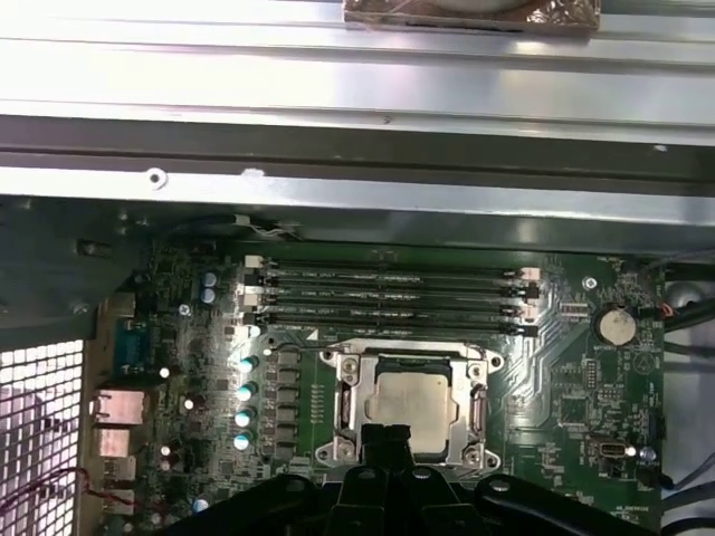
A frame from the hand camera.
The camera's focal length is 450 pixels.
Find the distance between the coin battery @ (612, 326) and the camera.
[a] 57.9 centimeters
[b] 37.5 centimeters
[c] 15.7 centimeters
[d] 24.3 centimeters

[d] 24.3 centimeters

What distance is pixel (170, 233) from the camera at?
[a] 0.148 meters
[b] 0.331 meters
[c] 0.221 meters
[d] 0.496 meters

[c] 0.221 meters

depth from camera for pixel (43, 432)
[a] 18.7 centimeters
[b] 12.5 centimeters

[a] 18.7 centimeters

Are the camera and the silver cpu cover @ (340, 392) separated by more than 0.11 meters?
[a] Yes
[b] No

[a] Yes

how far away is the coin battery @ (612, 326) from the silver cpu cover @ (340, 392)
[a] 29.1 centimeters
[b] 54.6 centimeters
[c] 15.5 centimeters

[c] 15.5 centimeters

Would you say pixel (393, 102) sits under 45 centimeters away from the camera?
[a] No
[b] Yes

[b] Yes

